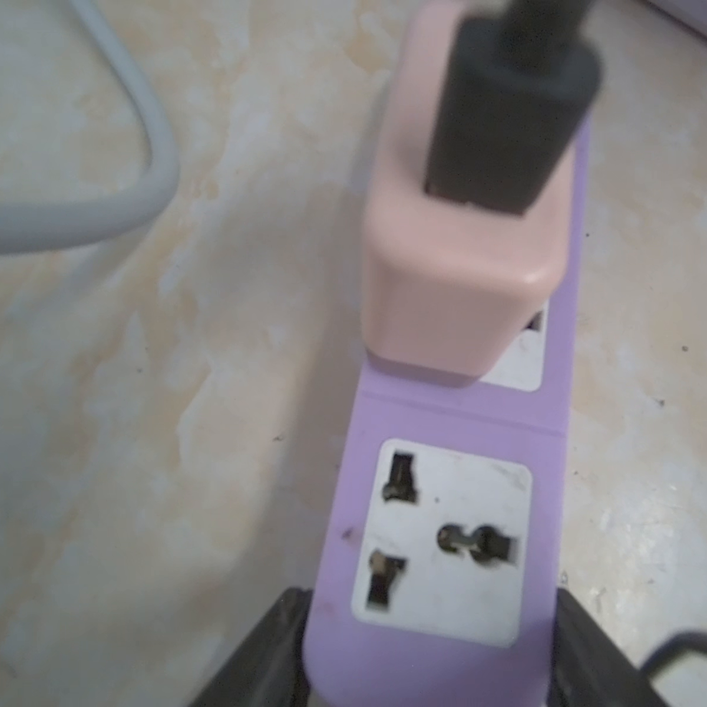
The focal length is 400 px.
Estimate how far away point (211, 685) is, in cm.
6.8
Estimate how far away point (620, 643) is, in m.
0.101
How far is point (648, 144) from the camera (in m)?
0.144
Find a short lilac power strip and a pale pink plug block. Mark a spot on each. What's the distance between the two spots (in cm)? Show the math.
Short lilac power strip: at (370, 664), depth: about 7.1 cm
Pale pink plug block: at (464, 268), depth: about 5.7 cm
Offset across the image: about 6.5 cm
Depth offset = 7.1 - 5.7 = 1.4 cm
Total distance = sqrt(offset across the image^2 + depth offset^2) = sqrt(6.5^2 + 1.4^2) = 6.6 cm
